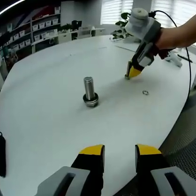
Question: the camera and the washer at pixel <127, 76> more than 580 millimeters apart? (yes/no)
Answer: No

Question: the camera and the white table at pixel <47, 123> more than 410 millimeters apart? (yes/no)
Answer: No

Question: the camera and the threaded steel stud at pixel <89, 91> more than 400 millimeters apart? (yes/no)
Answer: No

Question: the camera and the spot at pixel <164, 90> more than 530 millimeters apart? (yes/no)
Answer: No

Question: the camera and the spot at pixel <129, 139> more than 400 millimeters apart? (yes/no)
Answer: No

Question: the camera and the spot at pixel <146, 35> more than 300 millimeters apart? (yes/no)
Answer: No

